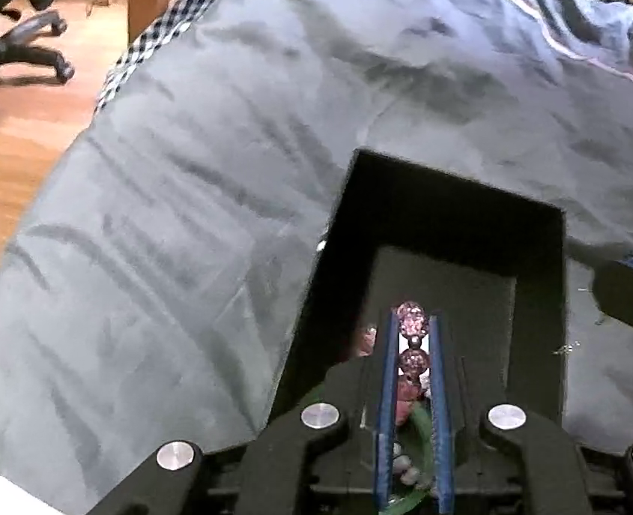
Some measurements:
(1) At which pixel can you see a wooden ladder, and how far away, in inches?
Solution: no wooden ladder in this image
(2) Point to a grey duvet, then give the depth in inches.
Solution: (240,141), 10 inches
